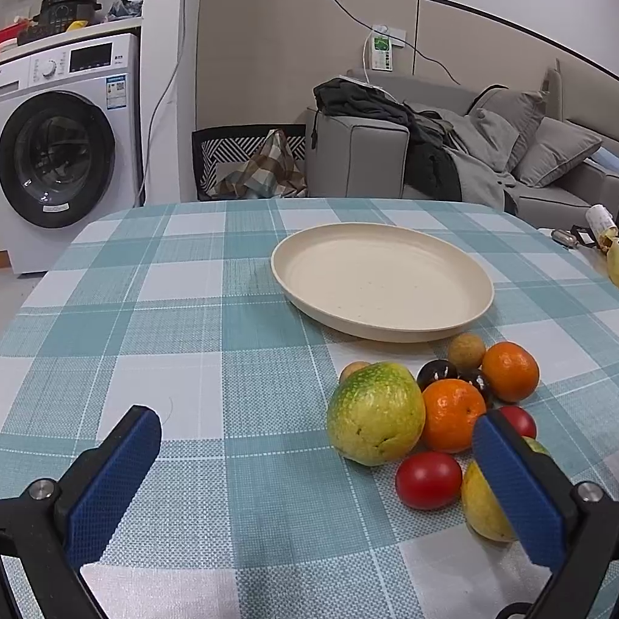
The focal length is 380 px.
- In standard image pixel coordinates, would the check x(the small orange at (510, 369)) > x(the green fruit at (374, 418)) pass?
- Yes.
- After img = np.fliplr(img), which side of the small orange at (510, 369) is the green fruit at (374, 418) on, left or right?
- Right.
- If the robot shifts sideways to the camera's left, does it go toward or away from the washing machine at (60, 108)?
- Toward.
